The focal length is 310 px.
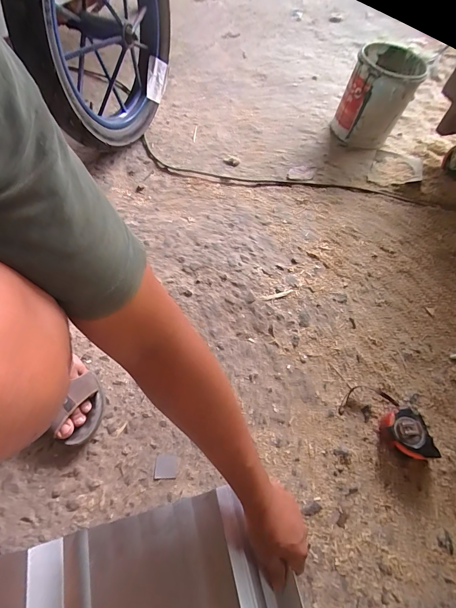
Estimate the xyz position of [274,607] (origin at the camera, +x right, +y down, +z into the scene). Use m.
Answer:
(0.062, 0.403, 0.407)

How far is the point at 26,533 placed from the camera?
16.78 inches

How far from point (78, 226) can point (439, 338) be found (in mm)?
674

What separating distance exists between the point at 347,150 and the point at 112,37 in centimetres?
65.1

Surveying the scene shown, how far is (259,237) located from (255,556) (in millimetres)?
582

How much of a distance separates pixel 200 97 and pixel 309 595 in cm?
125.2

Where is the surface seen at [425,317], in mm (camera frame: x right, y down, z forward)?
(405, 28, 631)

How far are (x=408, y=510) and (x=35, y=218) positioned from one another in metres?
0.61

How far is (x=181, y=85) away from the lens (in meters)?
1.12

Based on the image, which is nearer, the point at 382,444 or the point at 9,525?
the point at 9,525

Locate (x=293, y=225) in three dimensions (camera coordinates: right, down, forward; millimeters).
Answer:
(157, -189, 736)

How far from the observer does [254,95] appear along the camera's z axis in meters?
1.03

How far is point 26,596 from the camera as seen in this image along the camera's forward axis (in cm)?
37.5

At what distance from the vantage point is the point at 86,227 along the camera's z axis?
7.35 inches

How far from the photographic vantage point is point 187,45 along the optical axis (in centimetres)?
116.8

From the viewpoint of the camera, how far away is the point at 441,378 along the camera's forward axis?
570mm

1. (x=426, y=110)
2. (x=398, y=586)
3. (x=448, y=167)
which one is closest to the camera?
(x=398, y=586)

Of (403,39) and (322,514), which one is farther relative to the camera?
(403,39)

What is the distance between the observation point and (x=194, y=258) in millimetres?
677

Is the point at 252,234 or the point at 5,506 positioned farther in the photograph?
the point at 252,234

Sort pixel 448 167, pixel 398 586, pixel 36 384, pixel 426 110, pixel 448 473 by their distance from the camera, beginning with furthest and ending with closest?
pixel 426 110
pixel 448 167
pixel 448 473
pixel 398 586
pixel 36 384

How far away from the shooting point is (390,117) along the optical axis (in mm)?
799

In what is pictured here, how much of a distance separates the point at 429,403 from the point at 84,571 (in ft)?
1.96
